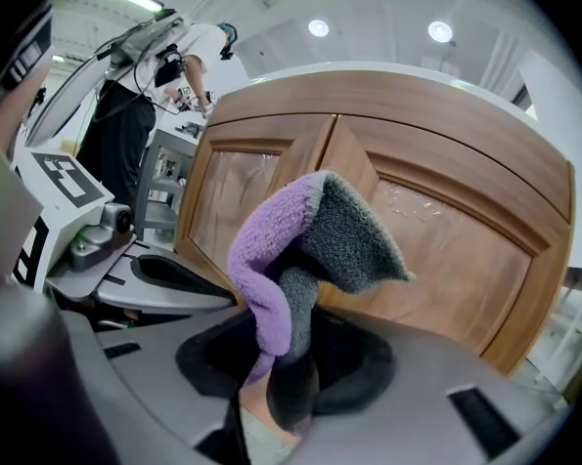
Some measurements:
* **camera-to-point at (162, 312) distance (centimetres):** 6.4
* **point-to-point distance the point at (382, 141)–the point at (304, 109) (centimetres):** 9.3
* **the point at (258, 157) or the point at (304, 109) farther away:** point at (258, 157)
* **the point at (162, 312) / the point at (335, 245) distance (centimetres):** 10.8
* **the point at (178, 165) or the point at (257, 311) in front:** point at (257, 311)
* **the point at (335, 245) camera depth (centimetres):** 7.7
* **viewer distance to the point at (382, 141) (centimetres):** 9.9
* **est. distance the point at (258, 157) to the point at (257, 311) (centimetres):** 17.3
